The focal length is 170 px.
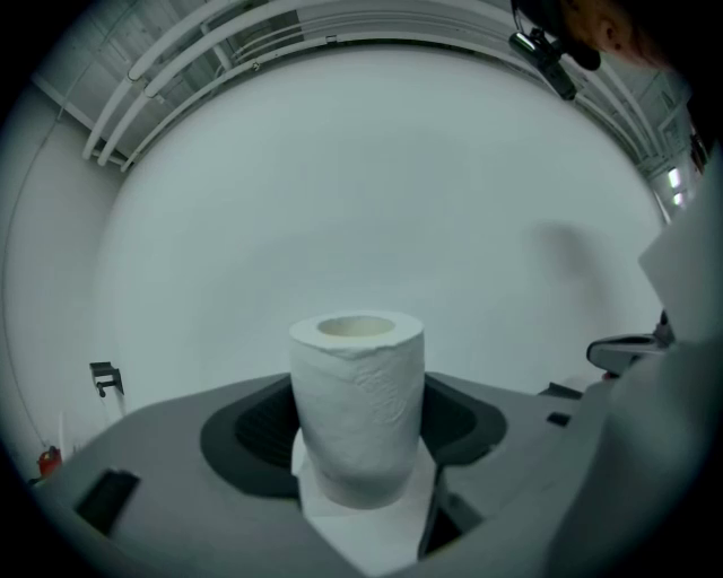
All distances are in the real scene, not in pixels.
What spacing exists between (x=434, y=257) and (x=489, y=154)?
263 millimetres

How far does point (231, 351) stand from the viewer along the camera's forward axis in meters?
0.20

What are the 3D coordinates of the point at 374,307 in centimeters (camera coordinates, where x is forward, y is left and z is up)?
(20.0, -1.6, -2.1)

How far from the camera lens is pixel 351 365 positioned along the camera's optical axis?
5.2 centimetres

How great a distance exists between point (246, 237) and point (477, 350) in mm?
361

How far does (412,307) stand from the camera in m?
0.20

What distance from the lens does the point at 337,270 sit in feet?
0.69

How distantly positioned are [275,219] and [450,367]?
1.028ft

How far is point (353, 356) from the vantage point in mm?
52

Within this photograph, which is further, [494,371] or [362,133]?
[362,133]

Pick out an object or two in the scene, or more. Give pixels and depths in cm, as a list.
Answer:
- toilet paper roll (358, 403): 5.4 cm

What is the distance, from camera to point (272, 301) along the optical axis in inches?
8.30

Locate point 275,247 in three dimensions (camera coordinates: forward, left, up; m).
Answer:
(0.222, 0.121, 0.060)

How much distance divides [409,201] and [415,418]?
24.1 centimetres

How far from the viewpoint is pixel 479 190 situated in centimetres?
21.3

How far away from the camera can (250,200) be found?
0.24 meters

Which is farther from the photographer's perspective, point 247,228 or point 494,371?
point 247,228
